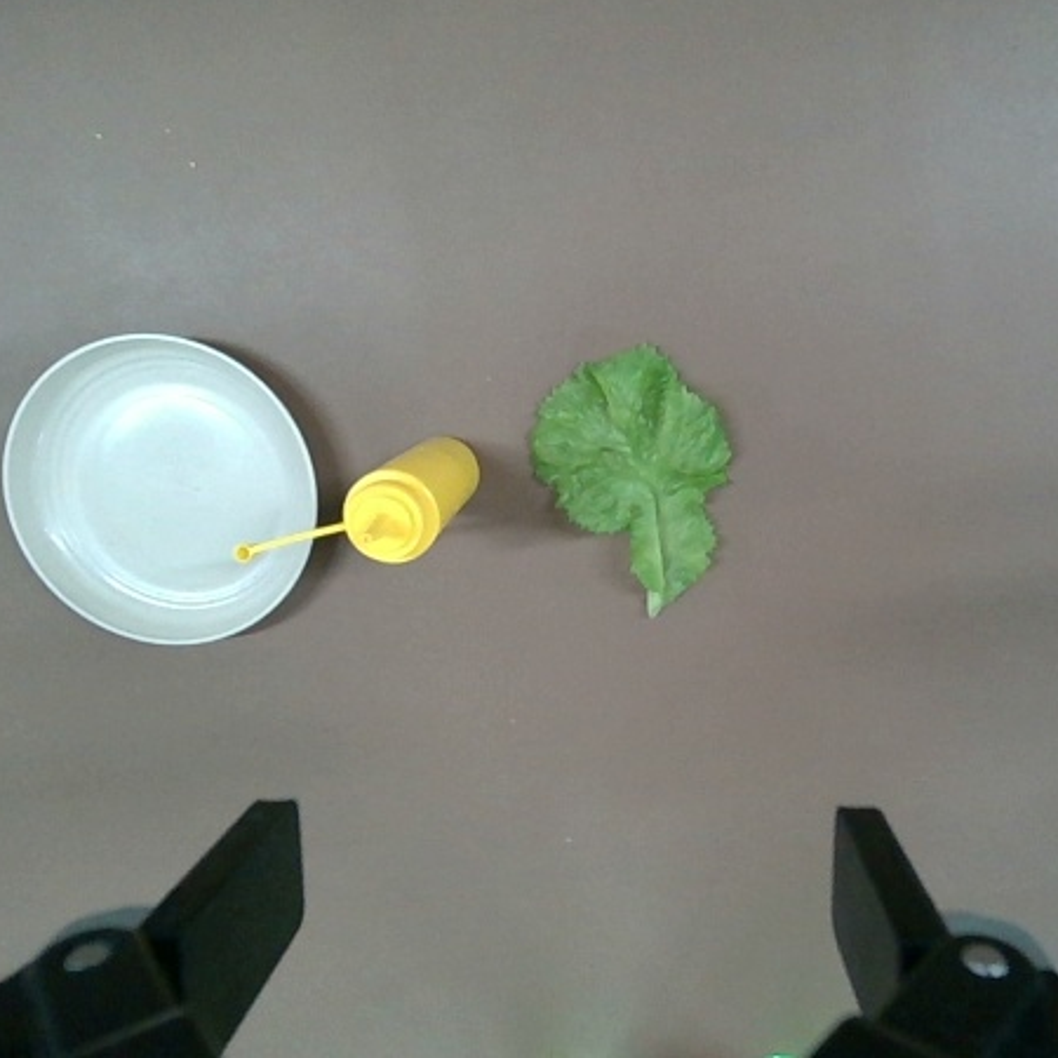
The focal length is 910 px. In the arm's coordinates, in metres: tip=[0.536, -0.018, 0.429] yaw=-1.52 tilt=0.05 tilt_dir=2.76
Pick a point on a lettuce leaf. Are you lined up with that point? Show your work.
Lettuce leaf: pixel (626, 445)
Spot straight below the gripper: (624, 490)
Offset right in the picture ≈ 0.002 m
Offset up in the picture ≈ 0.028 m
Picture right, in the arm's axes = (cos(yaw), sin(yaw)) = (cos(-1.52), sin(-1.52)) = (0.051, -0.999)
Picture up, in the arm's axes = (-sin(yaw), cos(yaw)) = (0.999, 0.051)
Move = offset right × picture right + offset up × picture up = 0.002 × (0.051, -0.999) + 0.028 × (0.999, 0.051) = (0.028, -0.001) m
Target = tip + move = (0.536, -0.018) + (0.028, -0.001) = (0.564, -0.019) m
Distance to move = √(0.028² + (-0.001)²) = 0.028 m
Lined up (within 0.02 m)? 0.028 ≥ 0.02, so no
